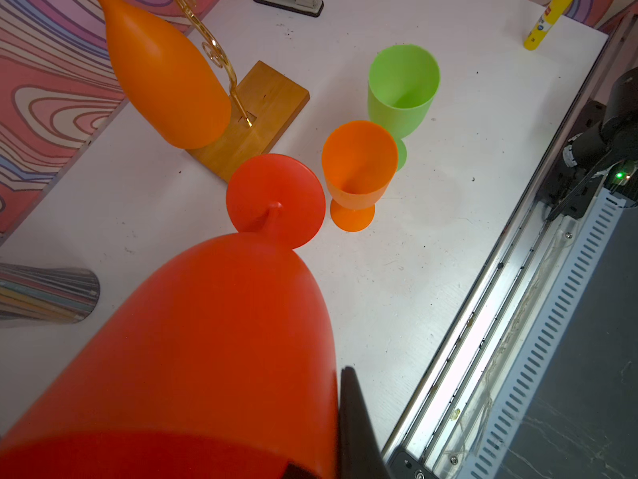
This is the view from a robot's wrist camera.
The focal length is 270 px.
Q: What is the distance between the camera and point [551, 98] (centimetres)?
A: Around 45.1 cm
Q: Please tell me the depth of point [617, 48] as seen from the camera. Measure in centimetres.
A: Around 45.6 cm
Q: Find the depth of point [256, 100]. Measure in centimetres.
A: Around 48.8 cm
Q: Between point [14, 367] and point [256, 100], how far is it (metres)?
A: Around 0.569 m
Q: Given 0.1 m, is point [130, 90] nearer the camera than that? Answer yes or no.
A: No
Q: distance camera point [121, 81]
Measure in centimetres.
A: Around 23.9 cm
